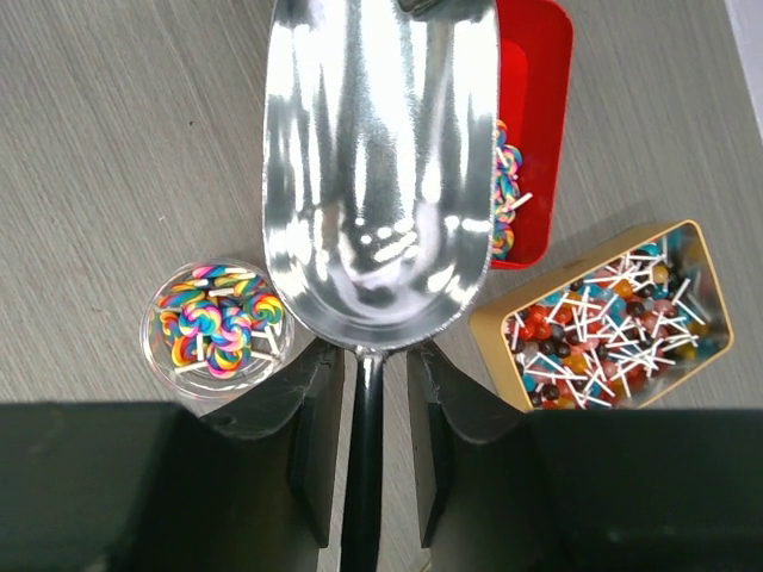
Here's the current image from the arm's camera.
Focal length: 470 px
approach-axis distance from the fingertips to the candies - 3.2 in
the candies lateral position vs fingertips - 3.9 in to the left
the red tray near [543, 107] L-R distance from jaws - 4.7 in to the right
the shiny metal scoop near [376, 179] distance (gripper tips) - 2.1 in
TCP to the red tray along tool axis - 9.4 in
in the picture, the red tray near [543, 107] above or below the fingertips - above
